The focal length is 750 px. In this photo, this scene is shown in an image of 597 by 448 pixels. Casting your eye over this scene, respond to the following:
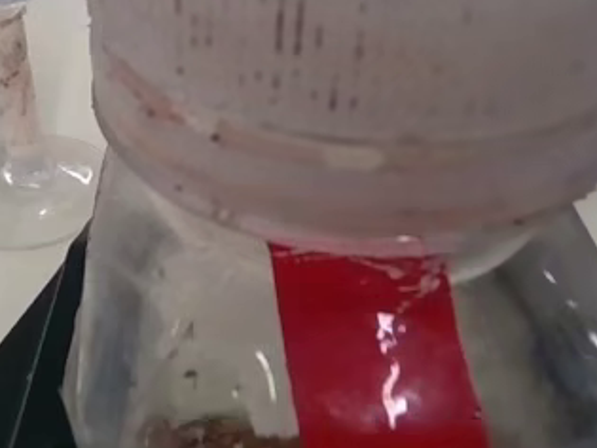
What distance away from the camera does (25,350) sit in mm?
68

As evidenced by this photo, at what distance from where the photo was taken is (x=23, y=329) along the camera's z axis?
2.73 inches

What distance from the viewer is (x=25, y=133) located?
28.6 cm

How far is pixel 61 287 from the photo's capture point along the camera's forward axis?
0.071 m

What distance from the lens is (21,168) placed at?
303 mm

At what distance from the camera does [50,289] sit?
0.072 meters

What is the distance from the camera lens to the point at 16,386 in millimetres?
65

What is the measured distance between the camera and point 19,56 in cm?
25.9
